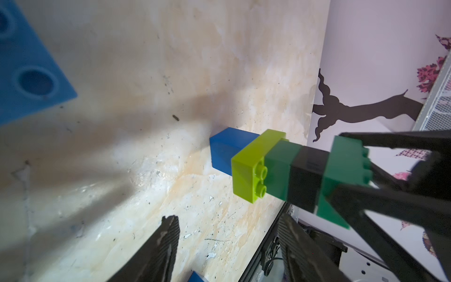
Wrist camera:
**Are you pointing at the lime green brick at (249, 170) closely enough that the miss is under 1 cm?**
no

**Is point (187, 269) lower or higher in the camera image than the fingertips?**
lower

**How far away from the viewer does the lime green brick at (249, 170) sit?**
~10.9 cm

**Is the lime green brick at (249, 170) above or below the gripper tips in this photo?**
above

